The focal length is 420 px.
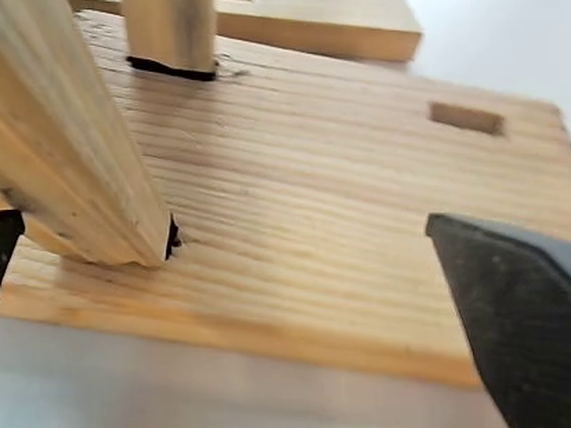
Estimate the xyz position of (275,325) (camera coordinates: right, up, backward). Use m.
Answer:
(-0.003, -0.033, -0.125)

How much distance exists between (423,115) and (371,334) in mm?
101

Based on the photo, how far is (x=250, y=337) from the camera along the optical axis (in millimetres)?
129

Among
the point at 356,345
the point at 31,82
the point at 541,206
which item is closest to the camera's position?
the point at 31,82

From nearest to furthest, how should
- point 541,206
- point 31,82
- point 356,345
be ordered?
point 31,82, point 356,345, point 541,206

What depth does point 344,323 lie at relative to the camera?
0.13 metres

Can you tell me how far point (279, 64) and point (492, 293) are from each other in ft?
0.46

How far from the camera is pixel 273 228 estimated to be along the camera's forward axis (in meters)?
0.14

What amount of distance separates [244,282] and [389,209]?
60 mm

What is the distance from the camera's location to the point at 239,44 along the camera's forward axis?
190 mm

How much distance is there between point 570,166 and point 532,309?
0.14 m

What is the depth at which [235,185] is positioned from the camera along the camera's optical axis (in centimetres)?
14.9

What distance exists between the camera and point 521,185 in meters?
0.17

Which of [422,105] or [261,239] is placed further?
[422,105]

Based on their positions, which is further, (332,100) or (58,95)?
(332,100)

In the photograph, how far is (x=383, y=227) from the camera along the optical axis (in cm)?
15.0

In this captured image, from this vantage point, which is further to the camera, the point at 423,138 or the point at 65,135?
the point at 423,138

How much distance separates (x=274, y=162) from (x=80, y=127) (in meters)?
0.09

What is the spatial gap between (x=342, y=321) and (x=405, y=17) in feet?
0.58

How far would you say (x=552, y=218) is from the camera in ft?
0.54

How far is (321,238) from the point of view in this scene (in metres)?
0.14

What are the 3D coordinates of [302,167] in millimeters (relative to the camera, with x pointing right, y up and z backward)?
(6, 18, -159)

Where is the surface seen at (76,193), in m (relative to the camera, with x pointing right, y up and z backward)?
(-0.045, 0.004, -0.086)
